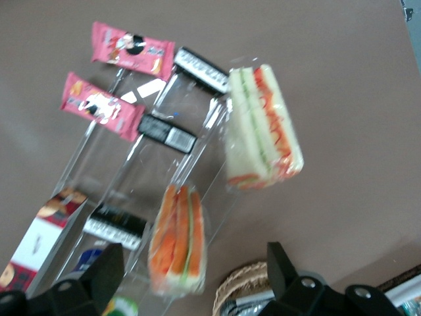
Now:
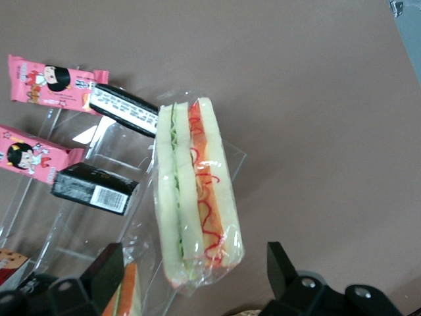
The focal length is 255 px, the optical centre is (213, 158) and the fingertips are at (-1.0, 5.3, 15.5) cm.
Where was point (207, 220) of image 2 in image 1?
[278, 142]
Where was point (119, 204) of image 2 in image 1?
[187, 144]
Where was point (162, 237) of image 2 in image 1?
[249, 149]
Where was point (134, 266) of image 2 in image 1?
[197, 195]
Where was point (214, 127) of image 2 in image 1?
[276, 84]
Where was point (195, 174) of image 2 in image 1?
[265, 114]
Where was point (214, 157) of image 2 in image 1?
[278, 104]
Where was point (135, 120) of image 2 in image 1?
[208, 79]
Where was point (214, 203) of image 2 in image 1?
[282, 132]
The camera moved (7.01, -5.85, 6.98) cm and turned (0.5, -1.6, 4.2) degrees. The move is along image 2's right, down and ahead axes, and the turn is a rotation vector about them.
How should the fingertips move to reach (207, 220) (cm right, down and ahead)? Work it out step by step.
Same point in image 1: (278, 142)
Lens distortion: small
Without the rotation = (278, 142) rotated by (-0.5, 1.6, -4.2) degrees = (284, 139)
Parallax in y = 139 - 220 = -81 px
Pixels from centre = 139 - 158 = -19 px
Depth = (focal length · move down - pixels from centre · move ahead) / parallax = (255 · (-5.85) - (-19) · 6.98) / (-81) = (-1491.75 - (-132.62)) / (-81) = -1359.13 / (-81) = 16.8 cm
Right of the camera = (x - centre x) · depth / focal length = (207 - 213) · 16.8 / 255 = -0.4 cm
Down from the camera = (y - centre y) · depth / focal length = (220 - 158) · 16.8 / 255 = 4.1 cm
Offset = (right, down, depth) - fingertips = (-0.4, 4.1, 16.8) - (-1.0, 5.3, 15.5) = (0.6, -1.2, 1.3) cm
Would closing now pinch that exact spot? maybe
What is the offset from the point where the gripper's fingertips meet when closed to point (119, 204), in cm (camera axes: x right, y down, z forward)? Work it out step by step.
Same point in image 1: (187, 144)
Lens distortion: small
Without the rotation = (187, 144) rotated by (-0.5, 1.6, -4.2) degrees = (193, 148)
Parallax in x = 193 - 119 = 74 px
Pixels from centre = 193 - 213 = -20 px
Depth = (focal length · move right - pixels from centre · move ahead) / parallax = (255 · 7.01 - (-20) · 6.98) / 74 = (1787.55 - (-139.6)) / 74 = 1927.15 / 74 = 26.0 cm
Right of the camera = (x - centre x) · depth / focal length = (119 - 213) · 26.0 / 255 = -9.6 cm
Down from the camera = (y - centre y) · depth / focal length = (204 - 158) · 26.0 / 255 = 4.7 cm
Offset = (right, down, depth) - fingertips = (-9.6, 4.7, 26.0) - (-1.0, 5.3, 15.5) = (-8.6, -0.6, 10.5) cm
Would closing now pinch that exact spot? no
